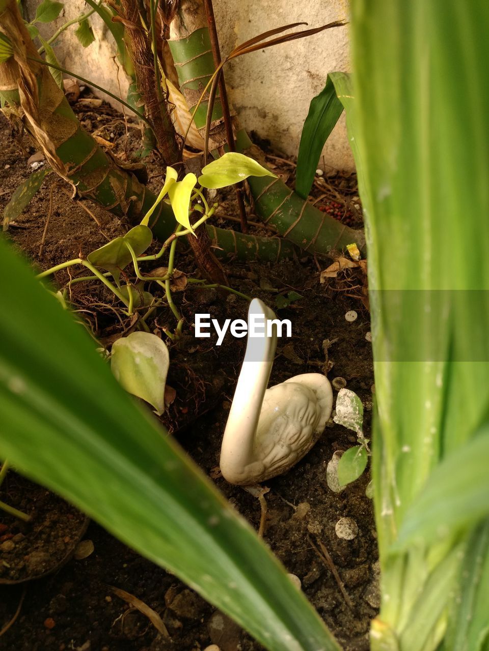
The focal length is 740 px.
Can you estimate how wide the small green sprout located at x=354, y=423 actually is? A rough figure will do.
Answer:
approx. 30 mm
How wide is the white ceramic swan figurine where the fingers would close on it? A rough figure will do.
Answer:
approx. 91 mm
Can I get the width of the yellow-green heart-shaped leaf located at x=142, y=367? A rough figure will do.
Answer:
approx. 52 mm
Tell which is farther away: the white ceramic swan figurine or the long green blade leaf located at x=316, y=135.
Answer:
the long green blade leaf
